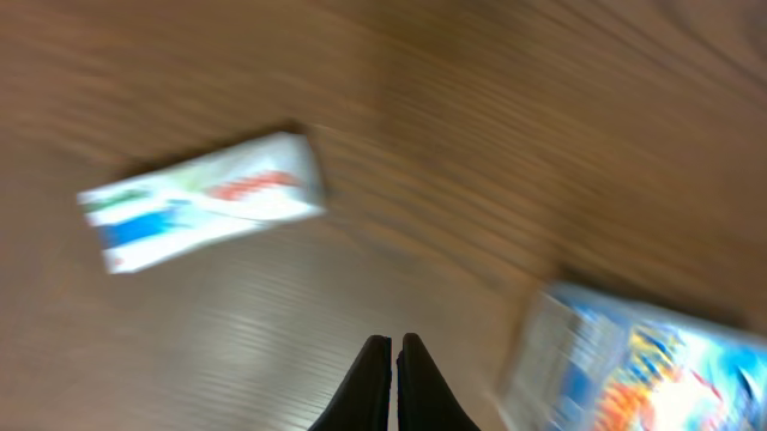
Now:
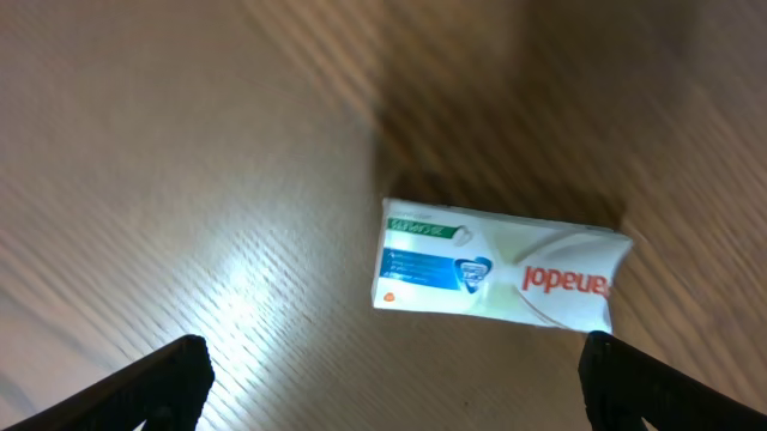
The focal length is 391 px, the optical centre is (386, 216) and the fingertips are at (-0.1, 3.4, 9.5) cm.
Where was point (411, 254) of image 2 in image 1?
[117, 223]
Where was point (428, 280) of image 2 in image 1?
[135, 235]
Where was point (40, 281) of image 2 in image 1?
out of view
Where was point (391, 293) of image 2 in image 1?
[118, 258]
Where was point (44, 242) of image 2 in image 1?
out of view
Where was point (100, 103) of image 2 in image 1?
out of view
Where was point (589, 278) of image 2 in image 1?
[262, 176]
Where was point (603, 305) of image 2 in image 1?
[296, 191]
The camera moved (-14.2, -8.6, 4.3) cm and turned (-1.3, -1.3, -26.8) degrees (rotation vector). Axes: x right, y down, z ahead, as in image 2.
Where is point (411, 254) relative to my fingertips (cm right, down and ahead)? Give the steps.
Same point in image 1: (117, 223)
Lens distortion: small
Corrected for the turn = (117, 223) rotated by (1.3, 1.3, 26.8) degrees = (156, 96)
Disparity in x = 156 − 411 = -255 px
Pixels from centre = 156 − 386 = -230 px
Depth = (focal length × move right − pixels from centre × move ahead) ÷ disparity = (391 × (-14.2) − (-230) × 4.3) ÷ (-255) = (-5552.2 − (-989)) ÷ (-255) = -4563.2 ÷ (-255) = 17.9 cm
Right of the camera = (x − centre x) × depth ÷ focal length = (411 − 386) × 17.9 ÷ 391 = 1.1 cm
Down from the camera = (y − centre y) × depth ÷ focal length = (254 − 216) × 17.9 ÷ 391 = 1.7 cm
Offset = (right, down, depth) − fingertips = (1.1, 1.7, 17.9) − (-0.1, 3.4, 9.5) = (1.2, -1.7, 8.4) cm
Is that point where the fingertips would close? no
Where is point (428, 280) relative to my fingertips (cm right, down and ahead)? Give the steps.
Same point in image 1: (135, 235)
Lens distortion: small
Corrected for the turn = (135, 235) rotated by (1.3, 1.3, 26.8) degrees = (167, 114)
Disparity in x = 167 − 428 = -261 px
Pixels from centre = 167 − 386 = -219 px
Depth = (focal length × move right − pixels from centre × move ahead) ÷ disparity = (391 × (-14.2) − (-219) × 4.3) ÷ (-261) = (-5552.2 − (-941.7)) ÷ (-261) = -4610.5 ÷ (-261) = 17.7 cm
Right of the camera = (x − centre x) × depth ÷ focal length = (428 − 386) × 17.7 ÷ 391 = 1.9 cm
Down from the camera = (y − centre y) × depth ÷ focal length = (280 − 216) × 17.7 ÷ 391 = 2.9 cm
Offset = (right, down, depth) − fingertips = (1.9, 2.9, 17.7) − (-0.1, 3.4, 9.5) = (2.0, -0.5, 8.2) cm
Is that point where the fingertips would close? no
